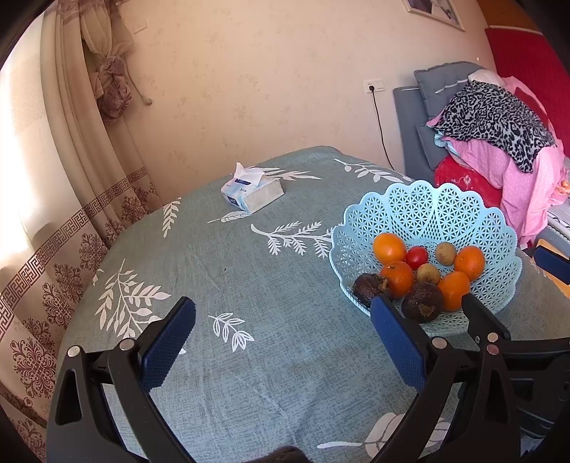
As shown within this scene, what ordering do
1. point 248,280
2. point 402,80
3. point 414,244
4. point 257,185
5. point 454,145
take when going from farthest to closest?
1. point 402,80
2. point 454,145
3. point 257,185
4. point 248,280
5. point 414,244

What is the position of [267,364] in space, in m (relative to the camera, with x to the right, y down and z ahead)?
(-0.015, 0.125, 0.186)

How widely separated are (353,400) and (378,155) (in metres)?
1.577

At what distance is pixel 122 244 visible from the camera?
0.529 m

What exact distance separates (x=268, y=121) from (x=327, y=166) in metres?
0.777

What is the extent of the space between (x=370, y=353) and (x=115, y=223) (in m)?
0.851

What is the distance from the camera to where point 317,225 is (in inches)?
13.86

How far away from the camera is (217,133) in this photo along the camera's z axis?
3.558ft

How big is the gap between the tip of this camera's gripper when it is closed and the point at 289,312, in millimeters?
116

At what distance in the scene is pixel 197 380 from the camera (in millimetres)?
185

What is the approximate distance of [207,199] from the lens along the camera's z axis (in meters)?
0.564

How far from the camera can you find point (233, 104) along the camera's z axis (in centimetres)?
103.1

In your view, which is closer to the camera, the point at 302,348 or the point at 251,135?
the point at 302,348

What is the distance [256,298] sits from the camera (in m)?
0.266

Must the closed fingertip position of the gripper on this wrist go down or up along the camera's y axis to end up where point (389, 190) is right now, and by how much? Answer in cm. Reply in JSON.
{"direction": "up", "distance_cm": 9.6}

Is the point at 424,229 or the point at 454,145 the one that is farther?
the point at 454,145

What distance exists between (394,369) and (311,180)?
42.5cm

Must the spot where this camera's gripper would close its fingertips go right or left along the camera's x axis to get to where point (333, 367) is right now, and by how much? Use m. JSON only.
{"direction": "right", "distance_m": 0.046}

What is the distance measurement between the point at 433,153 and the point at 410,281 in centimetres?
145.3

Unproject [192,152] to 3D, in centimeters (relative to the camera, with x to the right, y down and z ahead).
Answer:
(-50.5, -46.3, 109.4)

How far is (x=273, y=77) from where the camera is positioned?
1008 millimetres

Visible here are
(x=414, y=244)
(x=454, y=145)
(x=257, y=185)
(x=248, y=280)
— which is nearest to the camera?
(x=414, y=244)

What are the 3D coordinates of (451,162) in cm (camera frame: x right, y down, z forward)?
(109.3, -47.0, 105.5)

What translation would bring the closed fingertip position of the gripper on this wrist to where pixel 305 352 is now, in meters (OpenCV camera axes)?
(0.022, 0.078, 0.059)

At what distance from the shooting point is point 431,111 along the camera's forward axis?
1.093m

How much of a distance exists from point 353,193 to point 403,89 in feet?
4.561

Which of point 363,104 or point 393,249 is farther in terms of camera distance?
point 363,104
